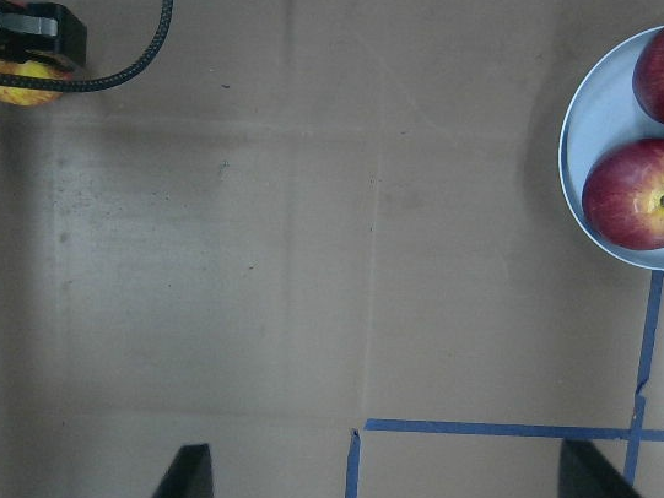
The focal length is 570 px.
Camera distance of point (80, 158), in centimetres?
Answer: Around 44.3 centimetres.
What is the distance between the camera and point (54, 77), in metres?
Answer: Around 0.391 metres.
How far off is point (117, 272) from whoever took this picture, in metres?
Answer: Around 0.457 metres.
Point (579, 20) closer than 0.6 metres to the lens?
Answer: Yep.
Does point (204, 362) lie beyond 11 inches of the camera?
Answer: Yep.
